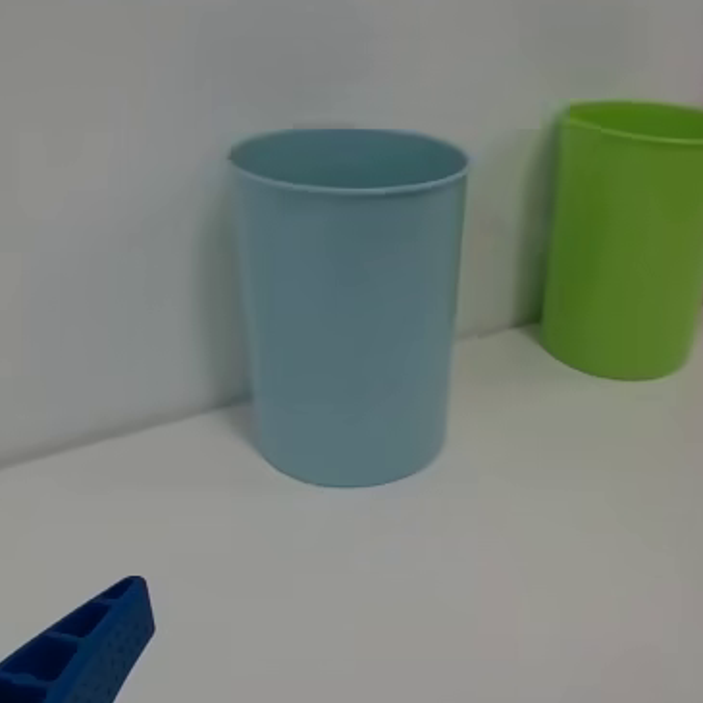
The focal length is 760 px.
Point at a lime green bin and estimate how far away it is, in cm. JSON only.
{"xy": [638, 224], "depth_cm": 63.3}
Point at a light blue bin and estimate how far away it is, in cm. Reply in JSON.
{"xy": [349, 270], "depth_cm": 46.1}
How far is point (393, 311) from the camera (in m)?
0.49
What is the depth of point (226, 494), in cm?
54.1
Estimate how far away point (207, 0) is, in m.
0.50
